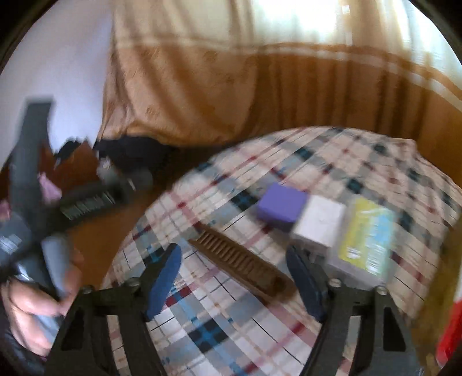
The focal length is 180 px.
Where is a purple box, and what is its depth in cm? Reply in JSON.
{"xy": [281, 207], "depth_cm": 15.4}
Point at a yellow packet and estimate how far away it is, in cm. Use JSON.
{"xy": [366, 239], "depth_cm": 10.7}
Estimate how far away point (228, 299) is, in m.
0.123
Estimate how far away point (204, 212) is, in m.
0.181
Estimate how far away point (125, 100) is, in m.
0.751
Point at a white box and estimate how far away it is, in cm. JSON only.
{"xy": [318, 222], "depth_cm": 13.4}
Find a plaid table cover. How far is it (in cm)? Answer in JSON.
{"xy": [219, 332], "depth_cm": 10.5}
